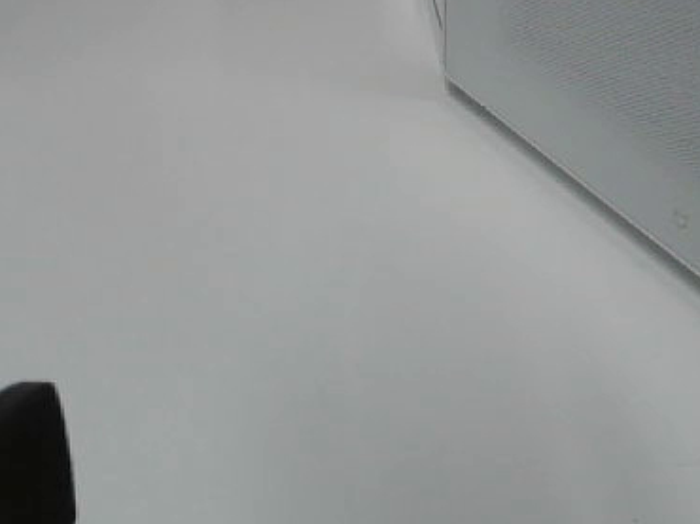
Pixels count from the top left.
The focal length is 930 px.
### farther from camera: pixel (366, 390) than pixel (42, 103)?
No.

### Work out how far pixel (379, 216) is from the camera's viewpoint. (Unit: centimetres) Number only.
47.1

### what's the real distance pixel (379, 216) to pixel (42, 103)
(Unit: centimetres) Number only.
22.0

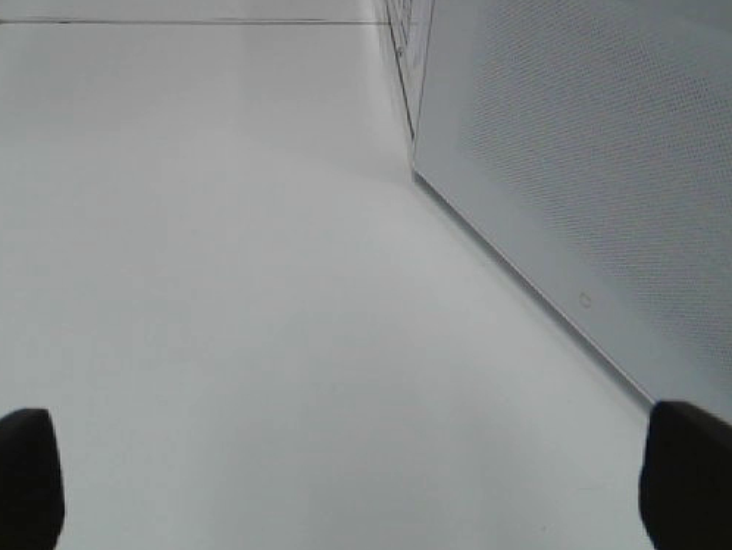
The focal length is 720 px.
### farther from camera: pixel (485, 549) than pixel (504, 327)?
No.

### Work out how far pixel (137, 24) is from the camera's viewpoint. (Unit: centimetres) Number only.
67.8

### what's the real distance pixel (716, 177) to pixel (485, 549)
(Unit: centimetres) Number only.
20.4

